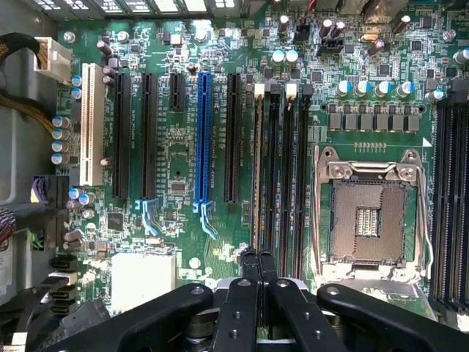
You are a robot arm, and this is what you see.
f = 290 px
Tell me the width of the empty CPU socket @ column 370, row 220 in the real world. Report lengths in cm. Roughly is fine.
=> It's about 5cm across.
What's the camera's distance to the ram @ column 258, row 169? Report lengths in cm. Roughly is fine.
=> 20cm from the camera.
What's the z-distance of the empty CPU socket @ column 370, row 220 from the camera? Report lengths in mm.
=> I'd estimate 199mm.
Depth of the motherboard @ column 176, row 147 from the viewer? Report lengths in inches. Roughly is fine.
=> 8in from the camera.
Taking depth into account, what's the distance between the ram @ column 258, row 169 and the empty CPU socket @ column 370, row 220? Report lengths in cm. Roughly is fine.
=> It comes to 9cm.
